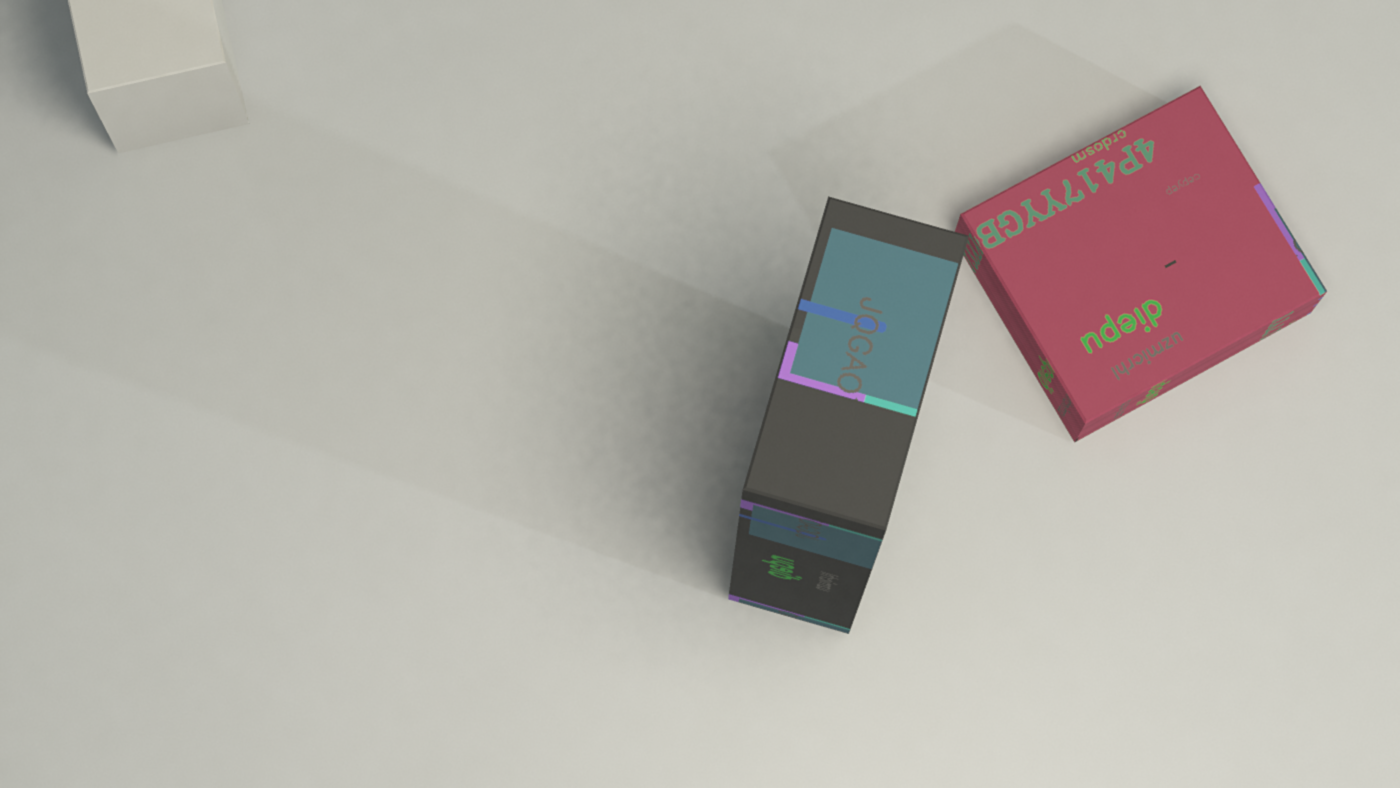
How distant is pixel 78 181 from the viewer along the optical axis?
1.07 metres

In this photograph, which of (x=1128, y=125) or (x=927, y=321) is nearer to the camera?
(x=927, y=321)

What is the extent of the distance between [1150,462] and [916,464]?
0.07 metres

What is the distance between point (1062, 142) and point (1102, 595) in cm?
14.9

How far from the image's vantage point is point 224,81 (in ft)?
3.40

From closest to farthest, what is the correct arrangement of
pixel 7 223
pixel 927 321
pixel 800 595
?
pixel 927 321 < pixel 800 595 < pixel 7 223

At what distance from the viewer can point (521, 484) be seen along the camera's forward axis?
105.3 cm

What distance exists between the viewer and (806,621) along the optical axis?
1042mm

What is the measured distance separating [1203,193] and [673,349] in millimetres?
174

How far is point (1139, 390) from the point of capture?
3.389 ft

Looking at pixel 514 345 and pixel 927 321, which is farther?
pixel 514 345

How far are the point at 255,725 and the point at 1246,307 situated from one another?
334 mm

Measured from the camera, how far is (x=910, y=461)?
105.6 cm

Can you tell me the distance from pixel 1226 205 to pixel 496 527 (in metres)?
0.25

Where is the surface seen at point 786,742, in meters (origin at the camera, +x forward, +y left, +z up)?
(1.035, -0.027, -0.108)

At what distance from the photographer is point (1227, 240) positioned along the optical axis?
1.04 meters

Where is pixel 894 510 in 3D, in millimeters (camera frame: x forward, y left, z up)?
(1053, -61, -37)

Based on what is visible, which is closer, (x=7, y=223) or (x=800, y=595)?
(x=800, y=595)

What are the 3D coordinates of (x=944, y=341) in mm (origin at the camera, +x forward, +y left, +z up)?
(1065, -78, 17)

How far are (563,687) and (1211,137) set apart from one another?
26.7 cm

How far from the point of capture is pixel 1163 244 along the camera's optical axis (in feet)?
3.42

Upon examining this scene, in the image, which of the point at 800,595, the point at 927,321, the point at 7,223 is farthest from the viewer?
the point at 7,223

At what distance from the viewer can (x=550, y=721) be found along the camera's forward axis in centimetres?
103.6
